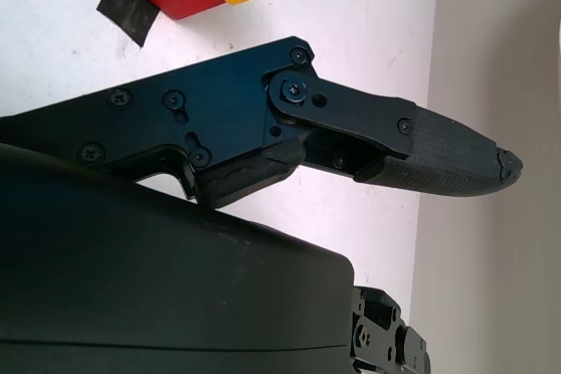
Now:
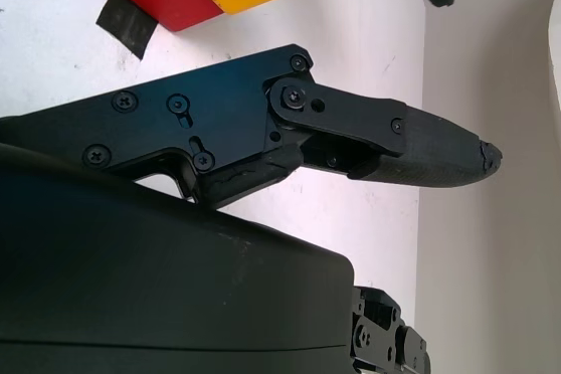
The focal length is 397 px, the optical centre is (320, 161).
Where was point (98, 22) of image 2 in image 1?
[98, 8]
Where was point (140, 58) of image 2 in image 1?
[140, 46]
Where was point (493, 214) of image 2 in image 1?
[493, 212]
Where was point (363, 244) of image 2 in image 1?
[361, 238]
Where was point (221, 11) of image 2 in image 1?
[223, 1]
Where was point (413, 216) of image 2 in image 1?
[413, 211]
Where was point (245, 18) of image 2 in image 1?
[249, 7]
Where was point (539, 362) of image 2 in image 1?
[532, 360]
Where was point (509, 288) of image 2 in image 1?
[506, 286]
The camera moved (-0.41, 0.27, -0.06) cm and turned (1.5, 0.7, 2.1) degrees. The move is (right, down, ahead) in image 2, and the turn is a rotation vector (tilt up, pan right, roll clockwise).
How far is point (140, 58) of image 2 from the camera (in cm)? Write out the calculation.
Match in image 1: (140, 46)
Lens distortion: small
Corrected for the turn = (140, 46) rotated by (-1.5, -0.7, -2.1) degrees = (131, 63)
Parallax in x = 131 - 140 = -9 px, too small to triangulate
Estimated depth ~ 22.1 cm
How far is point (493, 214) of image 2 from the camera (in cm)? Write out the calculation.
Match in image 1: (493, 212)
Lens distortion: small
Corrected for the turn = (493, 212) rotated by (-1.5, -0.7, -2.1) degrees = (490, 216)
Parallax in x = 490 - 493 = -3 px, too small to triangulate
Estimated depth ~ 69.4 cm
